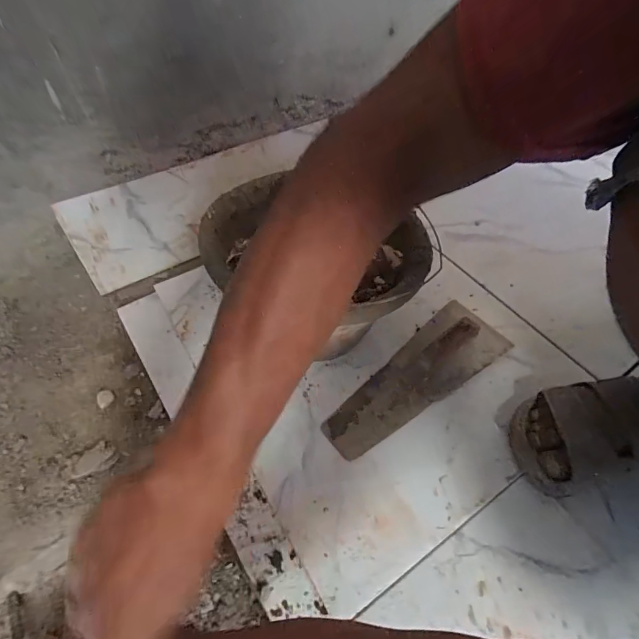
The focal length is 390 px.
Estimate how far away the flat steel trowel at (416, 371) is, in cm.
50.6
